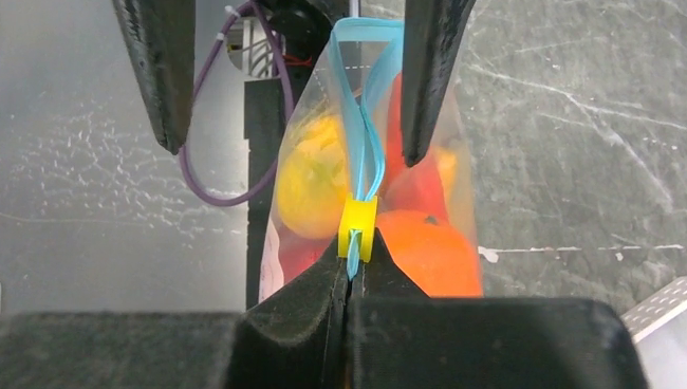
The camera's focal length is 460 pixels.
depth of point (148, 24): 101 millimeters.
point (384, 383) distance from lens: 31 millimeters.
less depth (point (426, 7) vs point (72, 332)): Point (72, 332).
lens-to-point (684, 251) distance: 427 millimeters.
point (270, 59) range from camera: 506 millimeters.
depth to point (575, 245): 442 millimeters.
